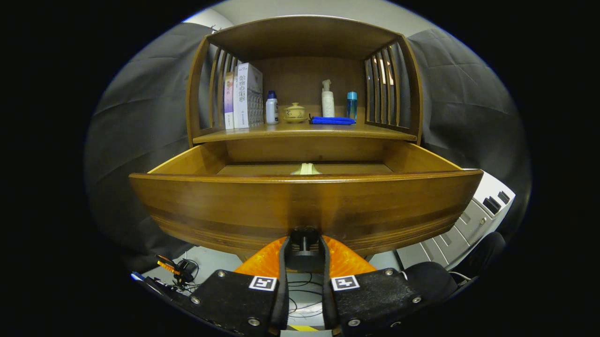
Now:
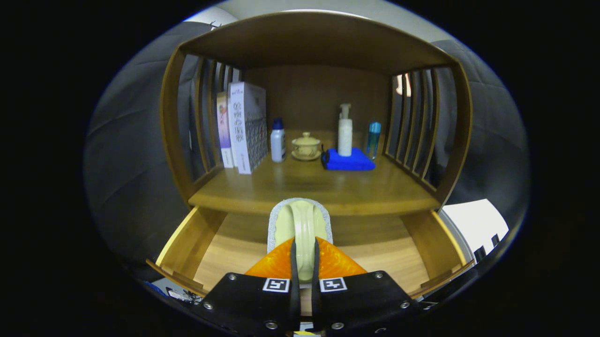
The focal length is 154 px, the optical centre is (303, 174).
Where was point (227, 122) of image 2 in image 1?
[232, 92]
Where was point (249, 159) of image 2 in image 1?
[248, 117]
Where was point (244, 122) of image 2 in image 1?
[247, 88]
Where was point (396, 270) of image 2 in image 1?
hidden
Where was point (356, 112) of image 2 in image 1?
[336, 89]
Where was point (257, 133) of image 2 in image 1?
[255, 101]
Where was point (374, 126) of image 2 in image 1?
[351, 94]
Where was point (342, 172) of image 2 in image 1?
[325, 125]
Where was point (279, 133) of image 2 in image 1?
[273, 100]
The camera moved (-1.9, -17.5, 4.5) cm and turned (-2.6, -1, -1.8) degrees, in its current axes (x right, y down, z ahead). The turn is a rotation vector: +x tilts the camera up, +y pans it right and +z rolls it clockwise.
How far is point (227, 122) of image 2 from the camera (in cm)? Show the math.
Same point in image 1: (232, 92)
Lens distortion: too large to triangulate
Depth by eye ≈ 33.1 cm
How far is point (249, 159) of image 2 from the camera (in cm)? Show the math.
Same point in image 1: (248, 117)
Lens distortion: too large to triangulate
Depth by eye ≈ 34.3 cm
